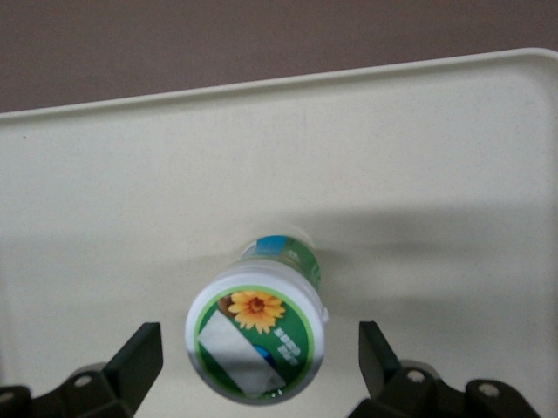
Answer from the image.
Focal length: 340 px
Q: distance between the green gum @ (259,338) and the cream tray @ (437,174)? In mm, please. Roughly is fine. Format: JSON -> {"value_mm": 137}
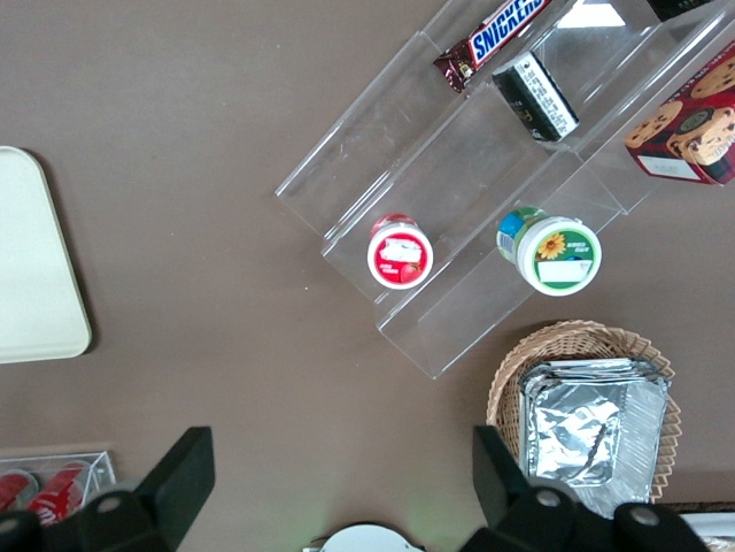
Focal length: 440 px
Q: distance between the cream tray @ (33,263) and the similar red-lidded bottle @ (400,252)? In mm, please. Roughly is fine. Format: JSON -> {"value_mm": 481}
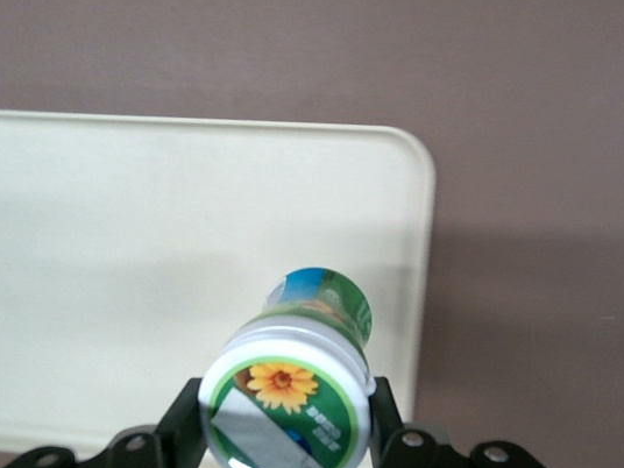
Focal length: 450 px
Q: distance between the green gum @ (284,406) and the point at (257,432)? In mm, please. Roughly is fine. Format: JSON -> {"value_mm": 12}
